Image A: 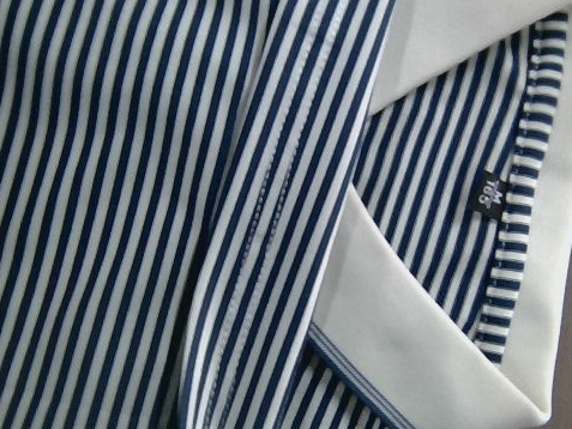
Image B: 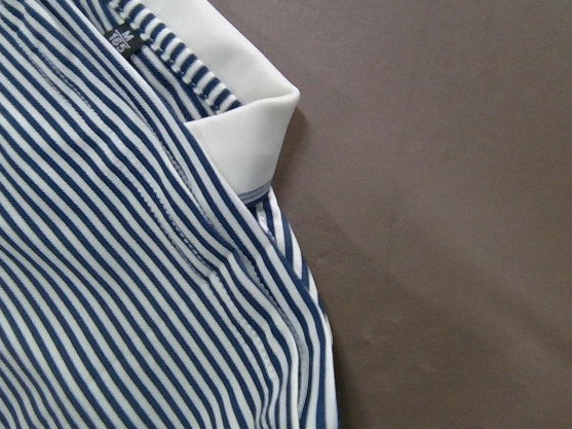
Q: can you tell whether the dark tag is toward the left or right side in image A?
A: Right
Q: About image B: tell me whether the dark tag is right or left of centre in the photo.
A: Left
